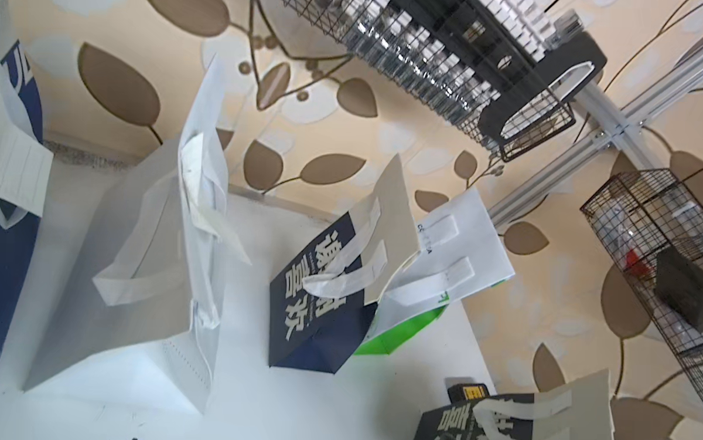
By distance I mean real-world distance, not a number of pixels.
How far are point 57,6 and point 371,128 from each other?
16.34 inches

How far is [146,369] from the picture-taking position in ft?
1.132

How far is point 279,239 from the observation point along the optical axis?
24.65 inches

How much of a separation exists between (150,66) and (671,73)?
0.828 m

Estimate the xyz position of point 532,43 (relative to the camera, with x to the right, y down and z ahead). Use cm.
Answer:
(16.9, -15.4, 39.1)

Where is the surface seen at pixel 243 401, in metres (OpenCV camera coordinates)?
(-0.127, 0.200, 0.441)

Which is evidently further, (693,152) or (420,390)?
(693,152)

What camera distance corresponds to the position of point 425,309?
0.501 m

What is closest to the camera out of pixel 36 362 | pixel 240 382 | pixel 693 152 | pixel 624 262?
pixel 36 362

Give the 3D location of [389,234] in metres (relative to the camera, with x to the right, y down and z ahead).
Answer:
(0.036, 0.015, 0.388)

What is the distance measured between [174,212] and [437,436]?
1.456ft

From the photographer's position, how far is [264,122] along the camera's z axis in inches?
22.68

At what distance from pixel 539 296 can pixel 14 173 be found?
861mm

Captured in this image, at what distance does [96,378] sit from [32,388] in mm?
54

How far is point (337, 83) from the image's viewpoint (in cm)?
56.2

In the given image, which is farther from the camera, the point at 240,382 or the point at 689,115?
the point at 689,115

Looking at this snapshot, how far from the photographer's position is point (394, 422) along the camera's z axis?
0.565 m

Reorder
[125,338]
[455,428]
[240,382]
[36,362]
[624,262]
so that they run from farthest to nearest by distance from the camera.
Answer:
1. [624,262]
2. [455,428]
3. [240,382]
4. [36,362]
5. [125,338]

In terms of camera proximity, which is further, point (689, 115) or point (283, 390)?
point (689, 115)

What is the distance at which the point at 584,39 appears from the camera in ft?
1.344

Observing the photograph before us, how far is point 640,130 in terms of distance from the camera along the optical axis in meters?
0.754

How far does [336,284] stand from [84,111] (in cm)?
38.1

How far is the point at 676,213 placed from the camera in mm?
662
